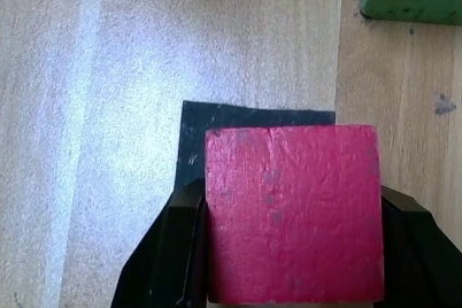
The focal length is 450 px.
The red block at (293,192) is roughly 0.041 m across.
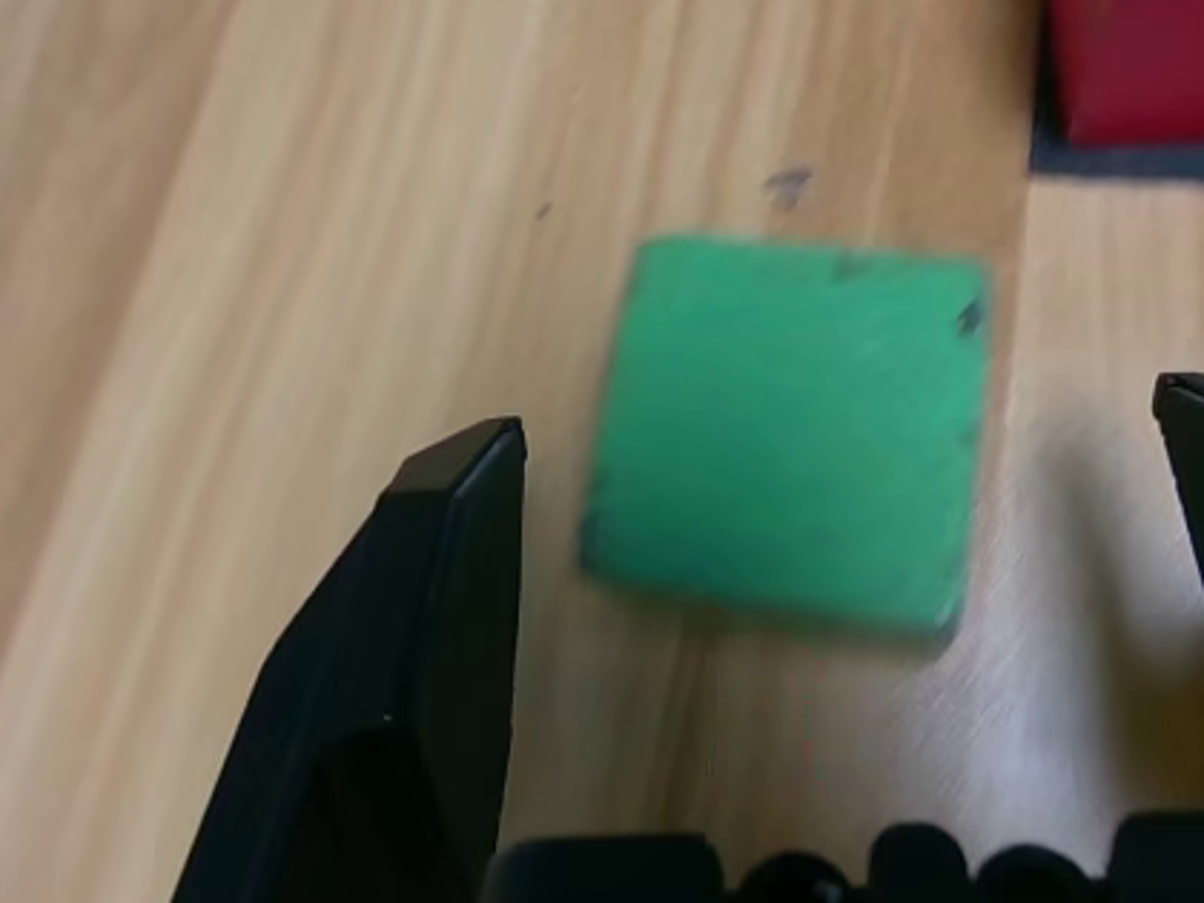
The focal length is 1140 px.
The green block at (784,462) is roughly 0.044 m across.
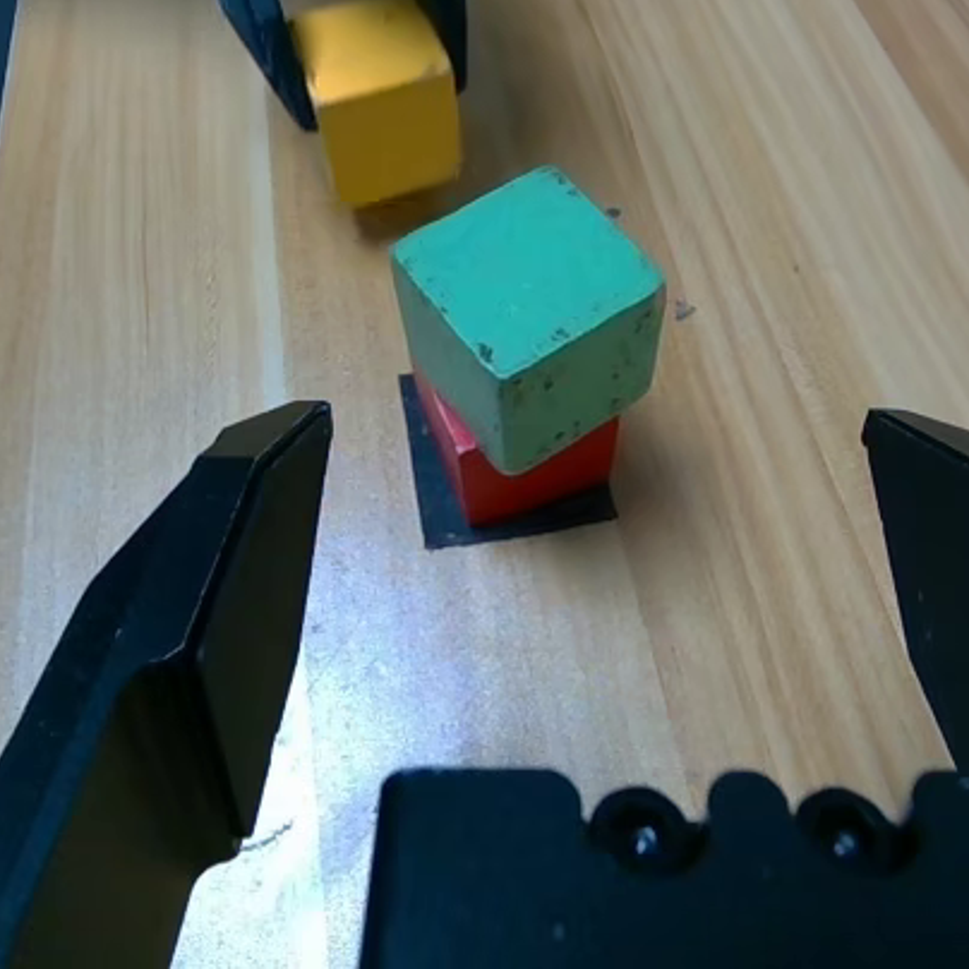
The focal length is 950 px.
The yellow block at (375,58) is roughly 0.039 m across.
